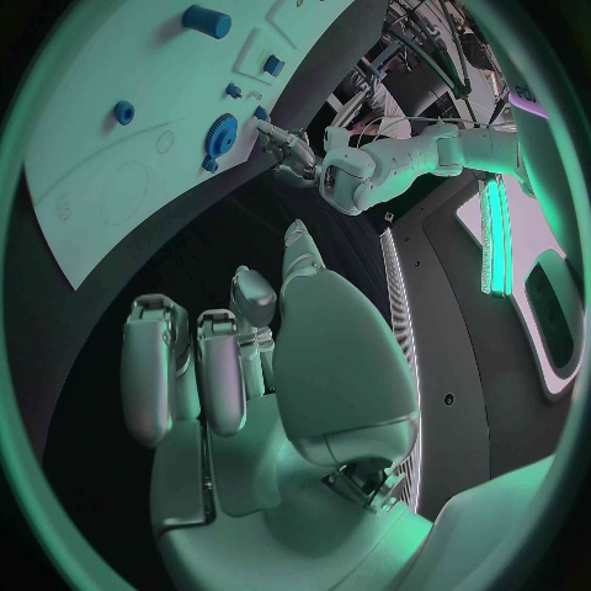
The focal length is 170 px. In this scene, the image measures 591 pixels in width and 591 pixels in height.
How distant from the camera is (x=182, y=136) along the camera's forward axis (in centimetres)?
14.0

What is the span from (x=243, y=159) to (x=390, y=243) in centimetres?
266.5

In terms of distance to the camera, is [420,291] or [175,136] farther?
[420,291]

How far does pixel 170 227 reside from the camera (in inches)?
10.50

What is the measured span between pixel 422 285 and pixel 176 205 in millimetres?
2177

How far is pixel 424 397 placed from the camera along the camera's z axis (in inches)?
40.26

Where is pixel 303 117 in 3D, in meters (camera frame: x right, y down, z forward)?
(0.046, -0.502, 0.459)

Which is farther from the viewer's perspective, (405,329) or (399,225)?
(399,225)

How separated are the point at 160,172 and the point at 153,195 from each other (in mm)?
28

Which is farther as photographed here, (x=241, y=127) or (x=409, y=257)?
(x=409, y=257)

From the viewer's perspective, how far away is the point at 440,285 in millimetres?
1370

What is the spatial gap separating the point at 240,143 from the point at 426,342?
1.80m

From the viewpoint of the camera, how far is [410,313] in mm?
1538

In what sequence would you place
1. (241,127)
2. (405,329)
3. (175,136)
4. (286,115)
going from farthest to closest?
(405,329) > (286,115) > (241,127) > (175,136)

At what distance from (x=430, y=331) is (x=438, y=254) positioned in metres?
0.87

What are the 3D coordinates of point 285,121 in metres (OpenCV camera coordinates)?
(-0.016, -0.397, 0.375)

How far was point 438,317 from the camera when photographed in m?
1.25

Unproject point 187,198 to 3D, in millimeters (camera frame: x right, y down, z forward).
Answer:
(-200, -150, 267)

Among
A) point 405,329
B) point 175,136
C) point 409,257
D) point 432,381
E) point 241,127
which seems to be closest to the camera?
point 175,136

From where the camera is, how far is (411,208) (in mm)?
2308

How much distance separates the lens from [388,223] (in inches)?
97.99

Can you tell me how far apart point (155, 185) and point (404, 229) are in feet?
9.84

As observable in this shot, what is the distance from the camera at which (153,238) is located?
0.752 ft
